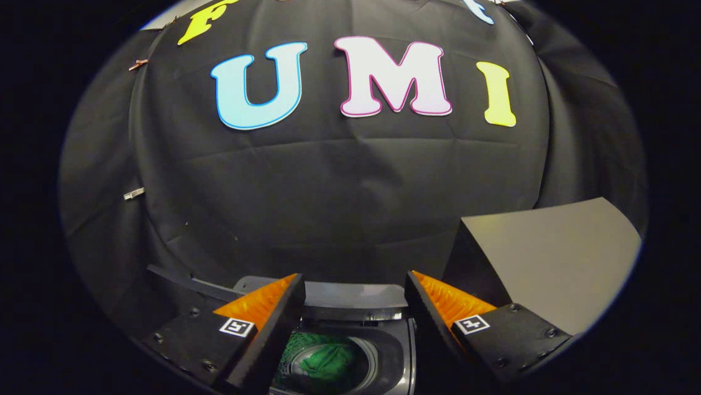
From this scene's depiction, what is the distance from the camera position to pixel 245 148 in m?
0.533

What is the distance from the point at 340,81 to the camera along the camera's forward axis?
484mm

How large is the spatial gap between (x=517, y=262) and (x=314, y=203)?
1.835 feet

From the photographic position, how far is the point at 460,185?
621 millimetres

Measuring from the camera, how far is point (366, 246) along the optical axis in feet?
2.271

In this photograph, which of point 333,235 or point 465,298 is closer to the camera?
point 465,298

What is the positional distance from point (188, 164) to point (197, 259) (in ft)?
1.601

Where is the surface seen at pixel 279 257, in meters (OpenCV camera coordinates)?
(-0.262, 0.253, 0.694)

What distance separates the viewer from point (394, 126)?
0.545 metres

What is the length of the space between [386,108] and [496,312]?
1.906 feet

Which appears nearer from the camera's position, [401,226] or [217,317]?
[217,317]

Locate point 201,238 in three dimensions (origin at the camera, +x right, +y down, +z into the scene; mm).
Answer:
(-603, 189, 641)

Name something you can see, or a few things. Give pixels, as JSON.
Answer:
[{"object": "lid", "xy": [355, 295]}, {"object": "washing machine", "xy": [351, 362]}]

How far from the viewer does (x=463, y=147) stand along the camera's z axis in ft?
1.885

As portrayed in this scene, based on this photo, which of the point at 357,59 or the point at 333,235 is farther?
the point at 333,235

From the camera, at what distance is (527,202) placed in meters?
0.647

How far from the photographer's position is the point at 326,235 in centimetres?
66.6

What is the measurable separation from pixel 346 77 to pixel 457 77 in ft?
1.202
